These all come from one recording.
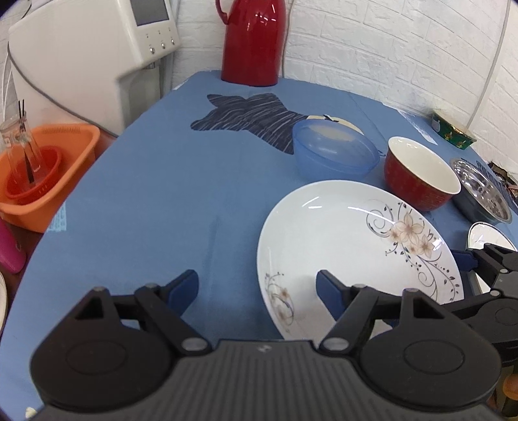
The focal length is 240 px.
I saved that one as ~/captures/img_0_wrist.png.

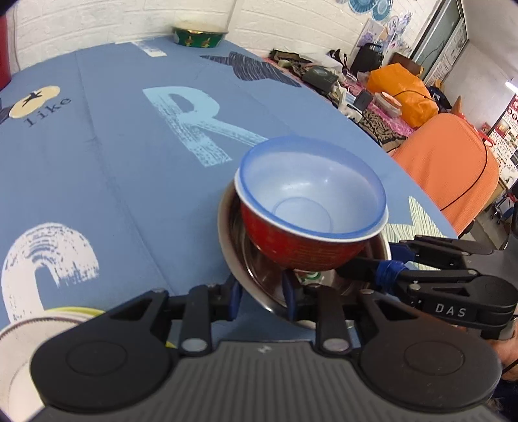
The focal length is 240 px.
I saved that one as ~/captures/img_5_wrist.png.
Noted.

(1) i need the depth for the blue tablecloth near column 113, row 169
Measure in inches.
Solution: 8.0 inches.
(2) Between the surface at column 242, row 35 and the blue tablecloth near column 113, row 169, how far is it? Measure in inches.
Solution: 30.8 inches.
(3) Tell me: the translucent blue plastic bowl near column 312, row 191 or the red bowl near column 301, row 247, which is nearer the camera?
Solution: The red bowl.
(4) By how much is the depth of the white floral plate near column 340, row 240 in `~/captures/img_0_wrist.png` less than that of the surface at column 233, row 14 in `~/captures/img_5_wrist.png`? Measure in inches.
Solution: 15.6 inches.
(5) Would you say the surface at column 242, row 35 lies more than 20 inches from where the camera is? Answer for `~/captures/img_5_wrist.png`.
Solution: Yes.
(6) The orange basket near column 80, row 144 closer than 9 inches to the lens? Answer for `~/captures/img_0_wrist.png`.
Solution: No.
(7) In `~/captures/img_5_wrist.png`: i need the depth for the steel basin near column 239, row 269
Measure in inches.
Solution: 5.3 inches.
